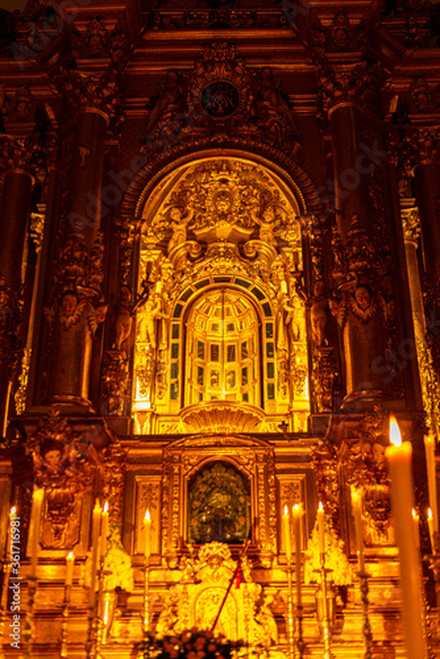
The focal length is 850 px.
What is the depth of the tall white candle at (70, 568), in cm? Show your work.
Edge pixels: (70, 551), (69, 585)
True size ≈ 27.4 cm
Size in the image = √((70 − 69)² + (585 − 551)²) = 34 px
Depth = focal length × true size ÷ size in the image = 850 × 27.4 ÷ 34 = 685.0 cm
